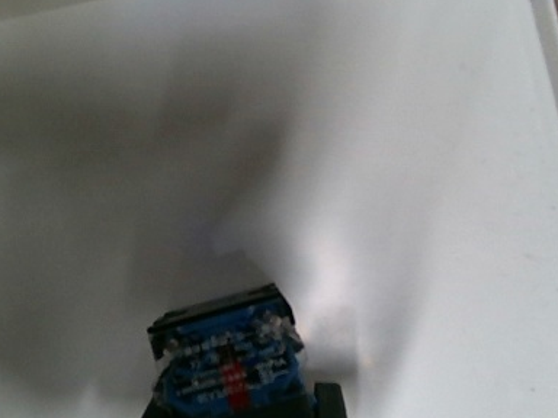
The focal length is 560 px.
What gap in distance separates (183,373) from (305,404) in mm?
29

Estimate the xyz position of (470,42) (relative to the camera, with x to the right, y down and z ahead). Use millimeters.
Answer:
(57, -50, 167)

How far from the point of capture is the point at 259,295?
0.144m

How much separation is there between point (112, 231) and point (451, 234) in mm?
99

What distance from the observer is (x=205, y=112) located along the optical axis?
0.531 feet

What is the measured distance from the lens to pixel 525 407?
0.170 m

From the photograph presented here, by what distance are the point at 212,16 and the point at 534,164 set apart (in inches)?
4.15

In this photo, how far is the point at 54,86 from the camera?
15.9 cm

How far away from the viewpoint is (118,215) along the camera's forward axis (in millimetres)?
160

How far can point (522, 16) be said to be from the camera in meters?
0.169

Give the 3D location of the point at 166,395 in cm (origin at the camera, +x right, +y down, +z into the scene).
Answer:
(-2.6, 4.3, 13.0)

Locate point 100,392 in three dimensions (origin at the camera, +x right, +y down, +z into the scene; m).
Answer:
(-0.051, 0.052, 0.160)

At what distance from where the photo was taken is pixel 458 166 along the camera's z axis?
16.8 cm

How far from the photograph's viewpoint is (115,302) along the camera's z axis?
0.526 feet

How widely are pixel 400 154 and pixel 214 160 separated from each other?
2.15 inches

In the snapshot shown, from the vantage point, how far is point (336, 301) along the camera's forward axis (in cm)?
16.5

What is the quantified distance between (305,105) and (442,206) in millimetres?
51
